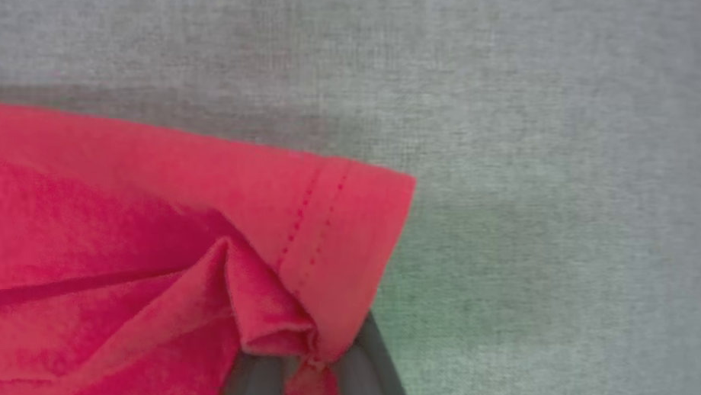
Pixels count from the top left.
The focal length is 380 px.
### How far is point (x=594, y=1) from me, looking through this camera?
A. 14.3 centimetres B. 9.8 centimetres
A

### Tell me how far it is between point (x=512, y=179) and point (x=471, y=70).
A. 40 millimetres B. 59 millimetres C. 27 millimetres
A

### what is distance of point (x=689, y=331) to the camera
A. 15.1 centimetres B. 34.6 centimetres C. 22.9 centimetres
A

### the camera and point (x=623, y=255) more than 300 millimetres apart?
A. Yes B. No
B

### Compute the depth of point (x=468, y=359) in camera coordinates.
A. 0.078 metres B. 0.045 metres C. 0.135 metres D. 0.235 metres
C

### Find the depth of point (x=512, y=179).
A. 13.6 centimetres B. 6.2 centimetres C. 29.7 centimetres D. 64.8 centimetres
A

